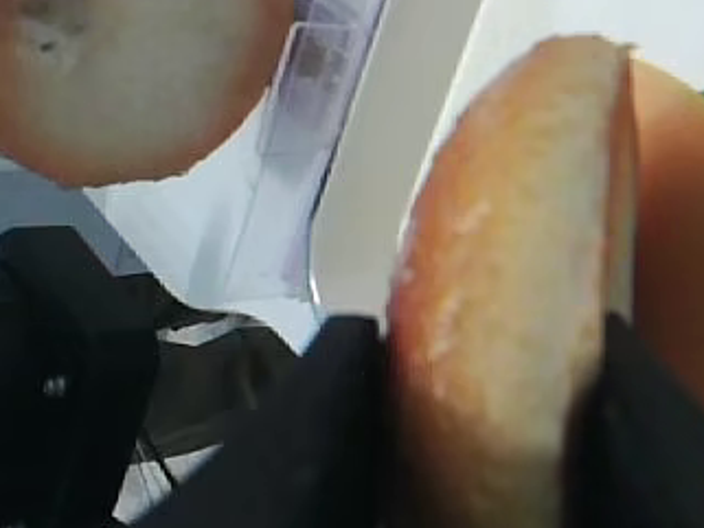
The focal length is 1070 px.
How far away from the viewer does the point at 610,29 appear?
245 mm

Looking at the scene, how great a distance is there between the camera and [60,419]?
0.435 meters

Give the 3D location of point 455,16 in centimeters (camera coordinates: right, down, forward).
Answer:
(2.7, -6.5, 27.4)

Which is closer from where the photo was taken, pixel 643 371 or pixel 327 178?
pixel 643 371

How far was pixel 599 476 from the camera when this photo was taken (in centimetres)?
9.8

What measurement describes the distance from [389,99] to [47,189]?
0.761 m

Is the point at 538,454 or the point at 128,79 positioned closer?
the point at 538,454

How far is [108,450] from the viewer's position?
17.45 inches

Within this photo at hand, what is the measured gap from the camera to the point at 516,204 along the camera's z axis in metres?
0.103

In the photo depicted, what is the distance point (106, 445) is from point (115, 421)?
0.011 metres

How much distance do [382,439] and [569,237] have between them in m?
0.030

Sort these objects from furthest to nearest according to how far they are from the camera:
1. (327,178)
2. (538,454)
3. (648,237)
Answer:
(327,178) > (648,237) > (538,454)

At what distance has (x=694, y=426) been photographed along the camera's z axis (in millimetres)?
91

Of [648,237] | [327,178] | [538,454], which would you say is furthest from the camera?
[327,178]

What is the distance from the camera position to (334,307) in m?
0.298

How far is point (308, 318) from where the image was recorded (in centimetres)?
33.8

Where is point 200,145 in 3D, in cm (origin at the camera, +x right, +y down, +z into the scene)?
(-4.4, -3.5, 32.0)

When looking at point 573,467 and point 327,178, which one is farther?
point 327,178

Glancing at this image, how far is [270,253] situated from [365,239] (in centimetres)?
5.8

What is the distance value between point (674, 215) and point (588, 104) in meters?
0.043

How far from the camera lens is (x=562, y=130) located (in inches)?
4.21

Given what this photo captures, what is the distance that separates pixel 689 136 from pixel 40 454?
0.348 meters

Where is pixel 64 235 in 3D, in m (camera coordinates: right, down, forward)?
(-0.120, -0.013, 0.473)
